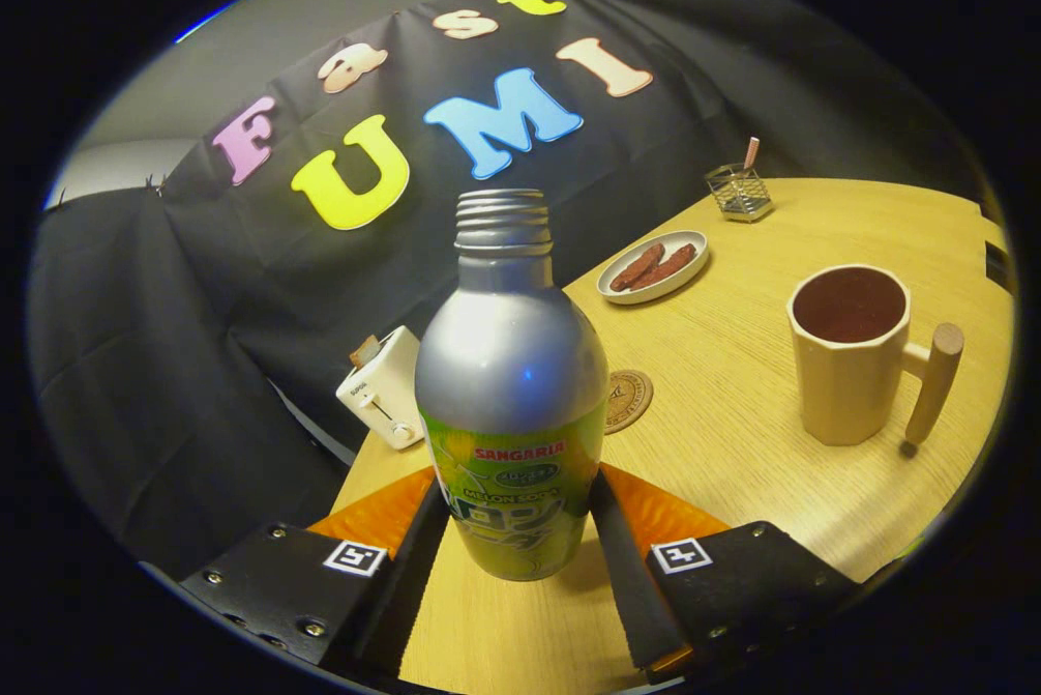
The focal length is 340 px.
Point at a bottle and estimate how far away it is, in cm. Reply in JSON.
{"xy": [511, 385], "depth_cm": 8.3}
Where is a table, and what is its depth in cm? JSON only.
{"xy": [760, 488], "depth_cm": 15.8}
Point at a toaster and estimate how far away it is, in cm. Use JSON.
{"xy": [384, 388], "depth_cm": 43.5}
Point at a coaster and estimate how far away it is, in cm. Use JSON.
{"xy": [628, 400], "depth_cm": 31.2}
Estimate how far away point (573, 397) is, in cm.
8.8
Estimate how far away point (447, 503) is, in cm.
11.9
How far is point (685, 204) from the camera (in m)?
0.733
